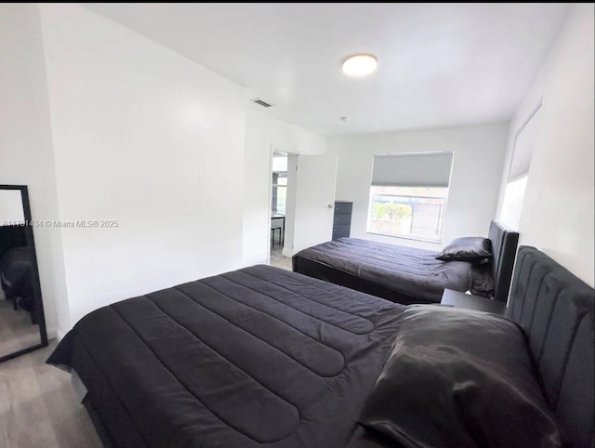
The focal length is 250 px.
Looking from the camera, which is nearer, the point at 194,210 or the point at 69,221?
the point at 69,221

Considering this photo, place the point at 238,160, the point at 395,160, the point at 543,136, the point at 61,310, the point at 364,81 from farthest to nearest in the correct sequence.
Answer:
the point at 395,160 → the point at 238,160 → the point at 364,81 → the point at 61,310 → the point at 543,136

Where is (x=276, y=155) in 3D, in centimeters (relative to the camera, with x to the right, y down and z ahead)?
(-46, -152, 547)

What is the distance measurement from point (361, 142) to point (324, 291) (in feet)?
11.6

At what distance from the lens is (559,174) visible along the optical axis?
0.96m

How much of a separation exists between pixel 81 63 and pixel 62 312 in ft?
5.84

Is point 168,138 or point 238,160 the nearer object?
point 168,138

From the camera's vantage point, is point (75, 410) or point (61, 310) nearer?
point (75, 410)

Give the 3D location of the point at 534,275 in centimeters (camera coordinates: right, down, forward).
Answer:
(98, 21, 102)

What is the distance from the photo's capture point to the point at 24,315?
189 centimetres

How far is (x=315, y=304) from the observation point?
1.52 metres

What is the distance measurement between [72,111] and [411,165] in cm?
420

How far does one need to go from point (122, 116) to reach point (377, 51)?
1937 millimetres

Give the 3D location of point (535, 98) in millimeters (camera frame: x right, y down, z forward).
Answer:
(1741, -923, 1805)

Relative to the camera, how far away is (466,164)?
11.9 feet

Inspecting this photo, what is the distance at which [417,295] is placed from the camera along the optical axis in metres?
2.02

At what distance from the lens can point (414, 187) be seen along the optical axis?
4078 mm

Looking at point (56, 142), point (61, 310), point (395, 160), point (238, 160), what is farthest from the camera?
point (395, 160)

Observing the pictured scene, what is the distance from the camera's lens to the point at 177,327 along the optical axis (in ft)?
4.03

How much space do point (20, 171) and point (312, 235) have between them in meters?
3.57

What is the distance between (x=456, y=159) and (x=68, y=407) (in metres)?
4.76

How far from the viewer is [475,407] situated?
2.11 ft

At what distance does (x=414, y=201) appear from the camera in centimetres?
416
